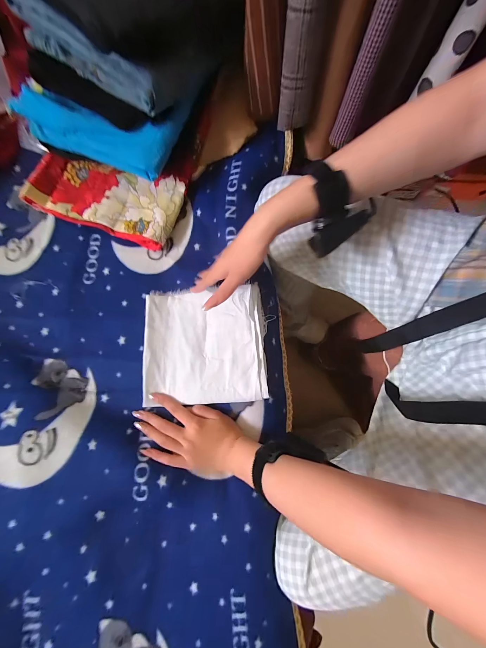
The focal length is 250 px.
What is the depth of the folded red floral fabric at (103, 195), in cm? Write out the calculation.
Opposite edges: (34, 169), (177, 219)
True span: about 29.1 cm
Apparent span = sqrt((177 - 34)^2 + (219 - 169)^2) = 151 px
Distance from the camera = focal length * true span / apparent span = 250 * 29.1 / 151 = 48.2 cm
